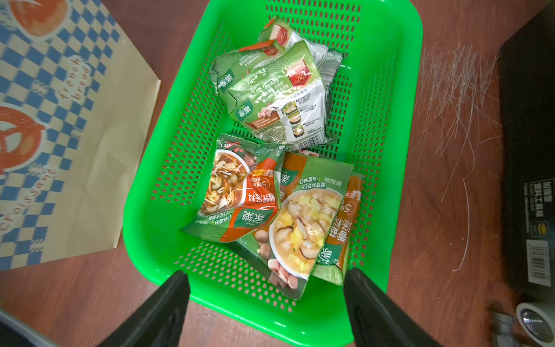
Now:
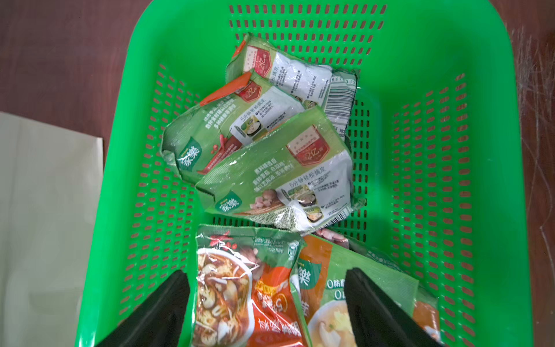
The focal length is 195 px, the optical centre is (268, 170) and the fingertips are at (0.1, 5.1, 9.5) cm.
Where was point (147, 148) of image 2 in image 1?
[200, 74]
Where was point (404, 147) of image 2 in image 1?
[366, 106]
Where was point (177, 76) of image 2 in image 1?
[229, 33]
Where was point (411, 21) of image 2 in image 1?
[373, 16]
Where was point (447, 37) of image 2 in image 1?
[391, 27]
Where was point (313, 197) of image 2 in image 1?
[299, 117]
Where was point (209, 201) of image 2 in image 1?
[233, 104]
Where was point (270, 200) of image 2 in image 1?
[271, 111]
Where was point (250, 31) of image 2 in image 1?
[278, 14]
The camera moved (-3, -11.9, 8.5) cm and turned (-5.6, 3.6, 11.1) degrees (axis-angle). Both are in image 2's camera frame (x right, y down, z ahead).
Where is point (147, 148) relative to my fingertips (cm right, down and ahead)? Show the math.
Match in image 1: (200, 74)
Lens distortion: small, but non-square pixels can throw off triangulation
Depth ~ 15.7 cm
Right of the camera = (x - centre x) * depth / focal length = (147 - 268) * 15.7 / 195 = -9.7 cm
Down from the camera = (y - centre y) * depth / focal length = (148 - 170) * 15.7 / 195 = -1.8 cm
Offset = (right, down, depth) - fingertips = (-9.7, -1.8, 15.7) - (0.1, 5.1, 9.5) = (-9.8, -6.9, 6.2) cm
Would the fingertips close on that exact spot? no
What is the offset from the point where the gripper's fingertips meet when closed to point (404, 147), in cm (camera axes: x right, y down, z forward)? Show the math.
Match in image 1: (366, 106)
Lens distortion: small
With the camera's turn undone = (366, 106) rotated by (5.6, -3.6, -11.1) degrees = (339, 69)
Shift in y = 69 - 147 = -78 px
Pixels from centre = 69 - 170 = -101 px
Depth = (focal length * move down - pixels from centre * move ahead) / shift = (195 * (-11.9) - (-101) * 8.5) / (-78) = (-2320.5 - (-858.5)) / (-78) = -1462 / (-78) = 18.7 cm
Right of the camera ~ 13.2 cm
Down from the camera ~ -2.1 cm
Offset = (right, down, depth) - fingertips = (13.2, -2.1, 18.7) - (0.1, 5.1, 9.5) = (13.1, -7.2, 9.2) cm
Would the fingertips close on that exact spot? no
